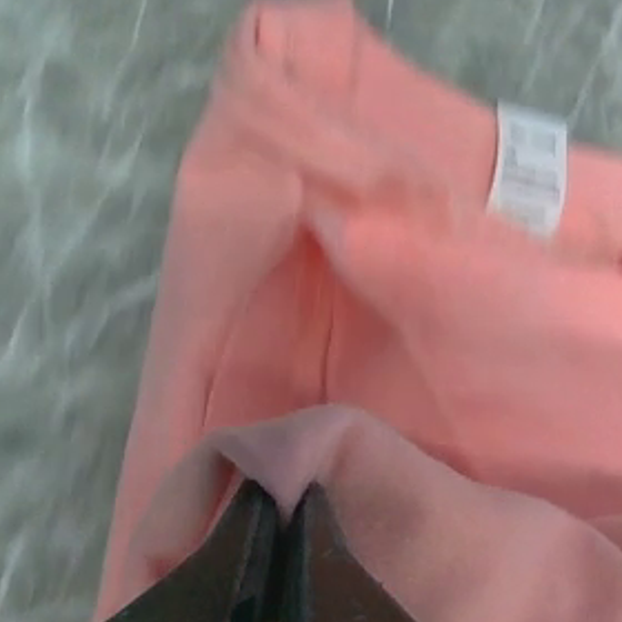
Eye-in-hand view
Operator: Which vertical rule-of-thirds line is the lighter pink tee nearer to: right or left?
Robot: Right.
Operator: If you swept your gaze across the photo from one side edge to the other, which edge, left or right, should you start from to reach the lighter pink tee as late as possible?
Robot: Left.
